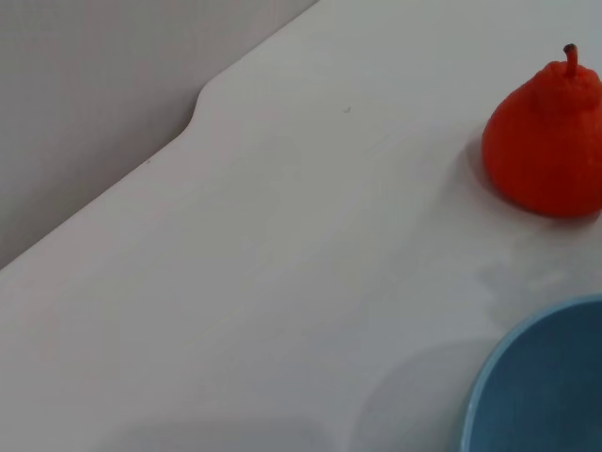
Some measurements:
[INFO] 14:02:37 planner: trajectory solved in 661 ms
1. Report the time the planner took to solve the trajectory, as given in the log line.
661 ms
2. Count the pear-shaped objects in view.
Just one.
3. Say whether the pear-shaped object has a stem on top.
Yes, it does.
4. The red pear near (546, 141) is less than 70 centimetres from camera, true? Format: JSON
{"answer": true}
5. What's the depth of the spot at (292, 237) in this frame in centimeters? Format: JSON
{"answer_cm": 32.6}
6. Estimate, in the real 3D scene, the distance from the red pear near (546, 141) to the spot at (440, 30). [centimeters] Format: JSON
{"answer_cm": 18.9}
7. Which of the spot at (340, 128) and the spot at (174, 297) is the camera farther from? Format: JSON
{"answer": "spot at (340, 128)"}
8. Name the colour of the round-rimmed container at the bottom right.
The container is blue.
